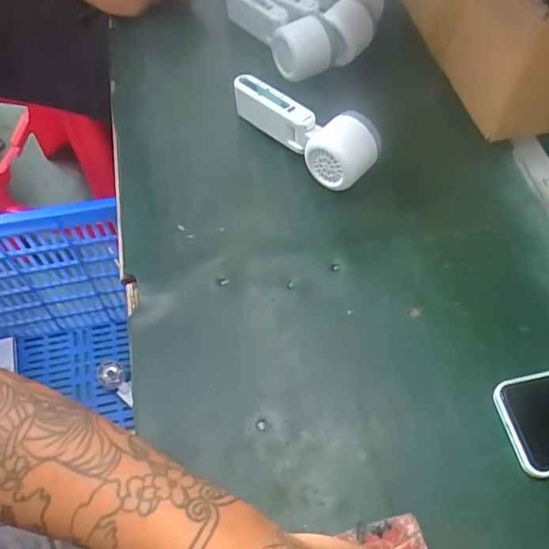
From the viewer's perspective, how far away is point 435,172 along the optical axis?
51.2cm

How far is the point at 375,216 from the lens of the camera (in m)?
0.486

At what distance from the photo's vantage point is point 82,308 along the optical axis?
1160mm

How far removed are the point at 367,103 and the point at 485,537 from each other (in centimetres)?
47.2

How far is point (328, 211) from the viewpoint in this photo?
492mm

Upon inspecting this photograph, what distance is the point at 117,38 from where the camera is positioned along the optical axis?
0.598 metres

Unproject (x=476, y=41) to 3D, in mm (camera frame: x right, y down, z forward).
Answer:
(201, -231, 508)

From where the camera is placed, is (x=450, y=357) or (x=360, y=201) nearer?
(x=450, y=357)

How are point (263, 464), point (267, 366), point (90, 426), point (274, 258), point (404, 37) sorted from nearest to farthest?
point (90, 426)
point (263, 464)
point (267, 366)
point (274, 258)
point (404, 37)

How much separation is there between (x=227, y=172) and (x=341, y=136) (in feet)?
0.402

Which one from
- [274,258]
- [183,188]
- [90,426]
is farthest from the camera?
[183,188]

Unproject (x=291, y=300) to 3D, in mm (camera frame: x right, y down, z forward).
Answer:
(15, 23, 443)

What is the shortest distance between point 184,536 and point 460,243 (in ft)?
1.132

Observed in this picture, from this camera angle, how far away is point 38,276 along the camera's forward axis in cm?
103.5

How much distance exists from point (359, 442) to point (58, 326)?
990mm

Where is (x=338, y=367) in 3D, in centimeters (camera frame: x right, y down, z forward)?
(5.4, 7.7, 41.9)

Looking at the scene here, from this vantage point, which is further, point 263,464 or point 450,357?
point 450,357

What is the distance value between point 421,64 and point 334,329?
13.83 inches

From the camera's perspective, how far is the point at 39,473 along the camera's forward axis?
0.922ft

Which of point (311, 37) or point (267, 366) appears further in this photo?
point (311, 37)

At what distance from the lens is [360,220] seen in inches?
19.05

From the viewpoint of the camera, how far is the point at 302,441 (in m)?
0.378

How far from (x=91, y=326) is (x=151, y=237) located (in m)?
0.819
